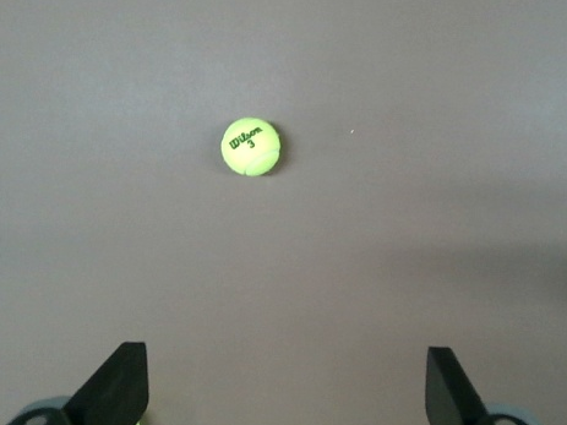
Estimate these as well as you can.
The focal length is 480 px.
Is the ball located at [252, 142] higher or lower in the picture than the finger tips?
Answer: Higher
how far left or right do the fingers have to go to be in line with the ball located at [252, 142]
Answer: 0.064m left
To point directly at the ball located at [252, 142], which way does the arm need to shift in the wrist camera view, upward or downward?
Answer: Up
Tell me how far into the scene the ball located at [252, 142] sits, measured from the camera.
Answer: 0.540m
